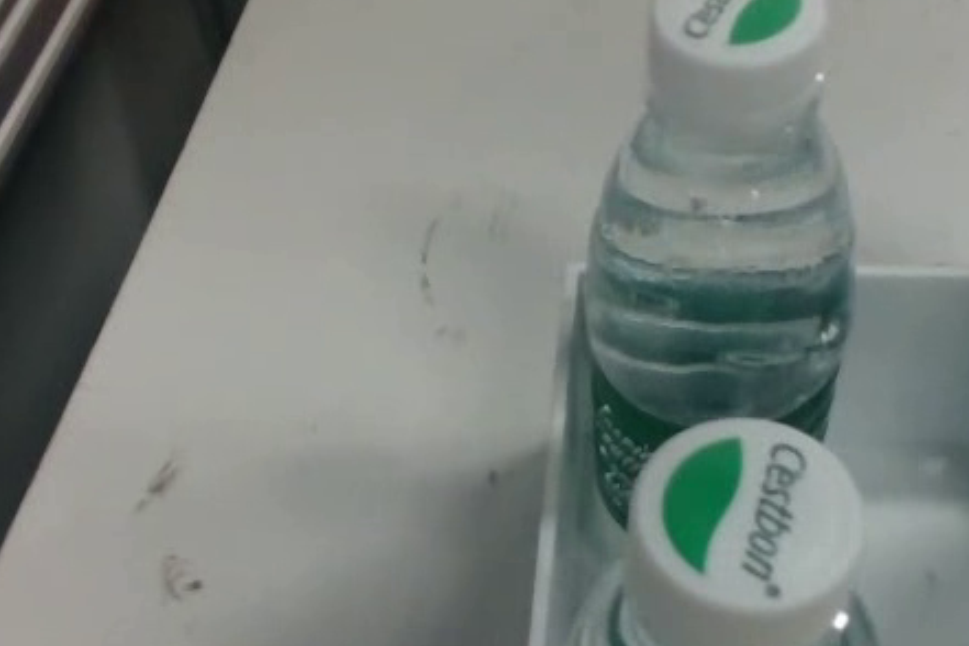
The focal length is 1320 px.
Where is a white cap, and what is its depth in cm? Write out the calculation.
Pixel: (743, 550)
Endpoints: (627, 547), (862, 547)
Apparent size = 862 − 627 = 235 px
Physical size ≈ 3.1 cm
Depth = focal length × physical size / apparent size = 1320 × 3.1 / 235 = 17.4 cm
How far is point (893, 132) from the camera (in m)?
0.489
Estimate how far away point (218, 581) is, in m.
0.403
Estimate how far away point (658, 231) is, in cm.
27.2
